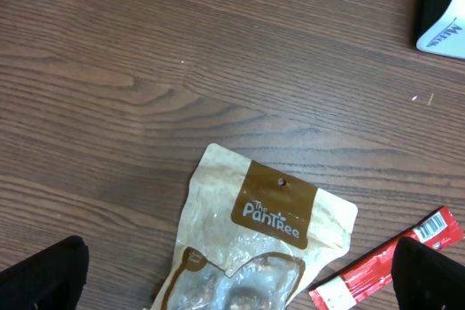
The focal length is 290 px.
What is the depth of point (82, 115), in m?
0.278
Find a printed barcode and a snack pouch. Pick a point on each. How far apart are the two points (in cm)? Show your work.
Printed barcode: at (433, 226), depth ≈ 27.4 cm
Snack pouch: at (266, 226), depth ≈ 24.3 cm
Difference in the image plane ≈ 16.5 cm
Depth difference = 27.4 - 24.3 = 3.1 cm
Distance = √(difference in the image plane² + depth difference²) = √(16.5² + 3.1²) = 16.8 cm
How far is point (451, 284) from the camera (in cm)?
6.6
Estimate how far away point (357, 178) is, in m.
0.282
